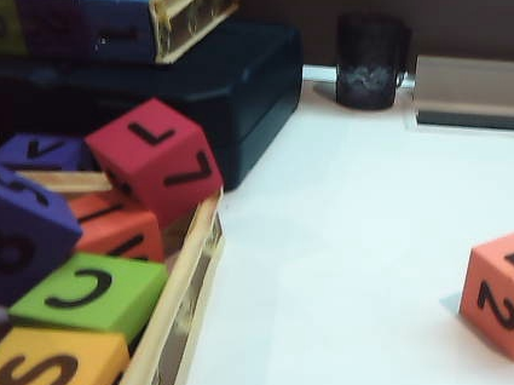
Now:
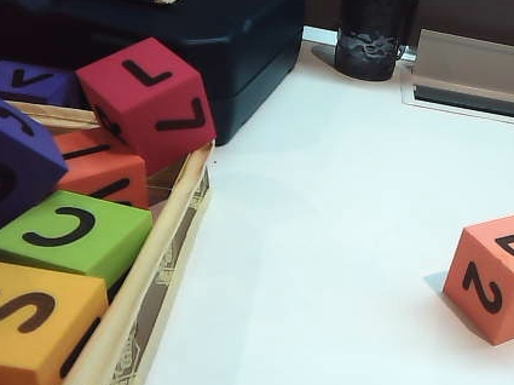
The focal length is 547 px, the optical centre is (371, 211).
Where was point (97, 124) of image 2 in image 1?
[109, 185]
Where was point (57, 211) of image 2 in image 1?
[76, 273]
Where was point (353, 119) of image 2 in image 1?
[358, 151]
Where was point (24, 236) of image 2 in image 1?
[46, 301]
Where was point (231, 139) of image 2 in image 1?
[241, 183]
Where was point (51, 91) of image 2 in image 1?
[64, 158]
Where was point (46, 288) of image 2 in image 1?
[69, 349]
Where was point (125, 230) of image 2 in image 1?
[141, 285]
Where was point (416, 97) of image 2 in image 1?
[419, 122]
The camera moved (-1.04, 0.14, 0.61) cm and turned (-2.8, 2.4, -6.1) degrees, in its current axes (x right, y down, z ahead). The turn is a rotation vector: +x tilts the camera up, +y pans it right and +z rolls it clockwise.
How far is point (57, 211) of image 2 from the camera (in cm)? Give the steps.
Same point in image 1: (76, 273)
Lens distortion: small
With the camera's turn undone = (76, 273) rotated by (2.8, -2.4, 6.1) degrees = (43, 214)
Shift in x = 43 − 57 = -14 px
Pixels from centre = 43 − 371 = -328 px
Depth = (focal length × move right − pixels from centre × move ahead) ÷ shift = (547 × (-1.04) − (-328) × 0.61) ÷ (-14) = (-568.88 − (-200.08)) ÷ (-14) = -368.8 ÷ (-14) = 26.3 cm
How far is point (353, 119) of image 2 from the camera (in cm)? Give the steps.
Same point in image 1: (358, 151)
Lens distortion: small
With the camera's turn undone = (358, 151) rotated by (2.8, -2.4, 6.1) degrees = (343, 121)
Shift in x = 343 − 353 = -10 px
Pixels from centre = 343 − 371 = -28 px
Depth = (focal length × move right − pixels from centre × move ahead) ÷ shift = (547 × (-1.04) − (-28) × 0.61) ÷ (-10) = (-568.88 − (-17.08)) ÷ (-10) = -551.8 ÷ (-10) = 55.2 cm
